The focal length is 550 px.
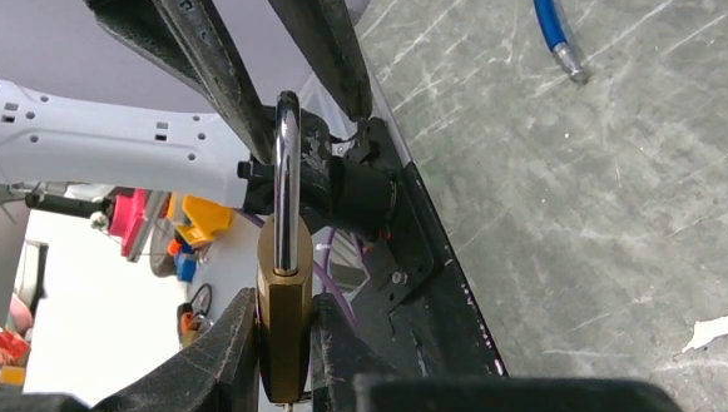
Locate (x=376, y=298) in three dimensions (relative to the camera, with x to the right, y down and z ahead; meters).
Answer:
(0.010, 0.083, 0.486)

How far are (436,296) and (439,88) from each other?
0.189 m

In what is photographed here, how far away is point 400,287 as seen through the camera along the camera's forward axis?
1.501 ft

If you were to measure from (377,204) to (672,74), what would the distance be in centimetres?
23.4

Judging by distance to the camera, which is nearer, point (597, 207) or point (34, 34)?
point (597, 207)

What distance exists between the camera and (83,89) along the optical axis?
0.661m

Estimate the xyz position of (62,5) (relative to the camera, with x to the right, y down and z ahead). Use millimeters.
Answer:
(-334, -222, 580)

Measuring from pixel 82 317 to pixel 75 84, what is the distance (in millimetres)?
2259

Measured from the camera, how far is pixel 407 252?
460mm

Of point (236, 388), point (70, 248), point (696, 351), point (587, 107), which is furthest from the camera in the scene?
point (70, 248)

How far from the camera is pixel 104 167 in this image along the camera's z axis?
0.385 meters

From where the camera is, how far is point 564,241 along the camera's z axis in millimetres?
351

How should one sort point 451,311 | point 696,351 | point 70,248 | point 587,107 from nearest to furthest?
point 696,351, point 587,107, point 451,311, point 70,248

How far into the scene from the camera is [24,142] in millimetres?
362

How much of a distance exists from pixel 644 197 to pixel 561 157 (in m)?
0.065

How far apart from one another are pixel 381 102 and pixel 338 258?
0.168m

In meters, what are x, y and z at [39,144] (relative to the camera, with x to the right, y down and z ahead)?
(-0.230, -0.044, 0.366)

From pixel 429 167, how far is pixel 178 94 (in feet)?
1.245

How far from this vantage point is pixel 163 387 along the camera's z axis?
0.078 meters

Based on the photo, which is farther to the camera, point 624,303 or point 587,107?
point 587,107

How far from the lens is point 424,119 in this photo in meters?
0.505

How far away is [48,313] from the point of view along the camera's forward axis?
2.543 meters

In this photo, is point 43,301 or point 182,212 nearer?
point 182,212
